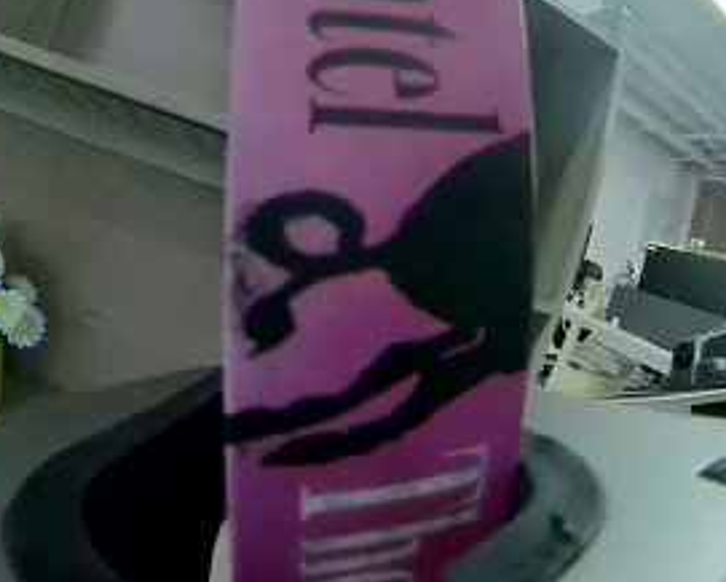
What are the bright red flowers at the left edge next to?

The flowers are white, not red; they're by a wooden panel.

Give me the direct distance from point x=534, y=30 to the pink paperback book at x=373, y=89.

The real-world distance between point x=534, y=30 and the pink paperback book at x=373, y=89 is approximately 43.8 centimeters.

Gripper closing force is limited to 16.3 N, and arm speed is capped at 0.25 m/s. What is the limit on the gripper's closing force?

16.3 N

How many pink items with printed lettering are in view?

Just one.

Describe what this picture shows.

A pink item with dark artwork and large lettering stands between dark gripper jaws, with a wooden shelf, white flowers and an office-like room behind it.

